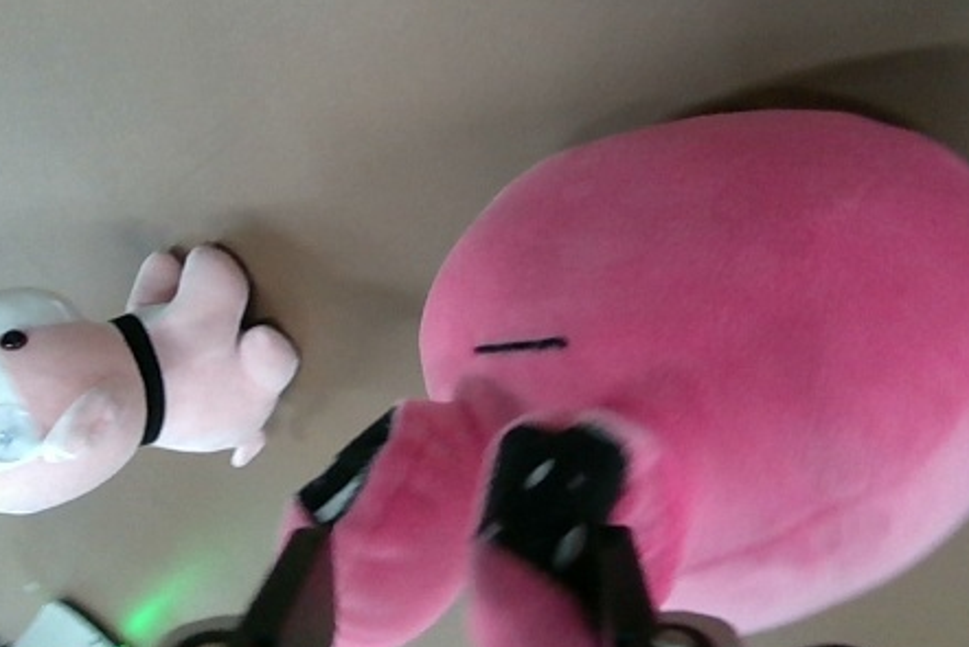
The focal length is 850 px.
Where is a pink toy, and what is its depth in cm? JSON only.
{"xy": [770, 332], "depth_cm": 20.0}
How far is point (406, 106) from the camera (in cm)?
36.5
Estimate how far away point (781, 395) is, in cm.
19.4
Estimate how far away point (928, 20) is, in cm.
24.8
